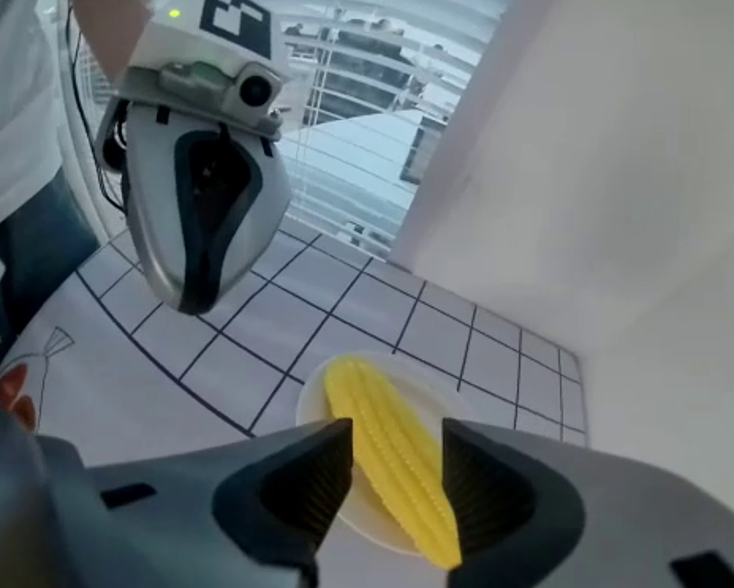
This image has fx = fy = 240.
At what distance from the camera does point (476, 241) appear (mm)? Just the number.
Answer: 225
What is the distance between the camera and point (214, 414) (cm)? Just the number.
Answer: 14.7
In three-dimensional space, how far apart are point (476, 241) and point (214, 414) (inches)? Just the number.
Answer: 10.8
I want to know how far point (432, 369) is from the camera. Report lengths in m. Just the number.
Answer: 0.204
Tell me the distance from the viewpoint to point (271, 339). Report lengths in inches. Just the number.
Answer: 7.6
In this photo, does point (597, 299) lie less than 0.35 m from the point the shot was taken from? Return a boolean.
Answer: True
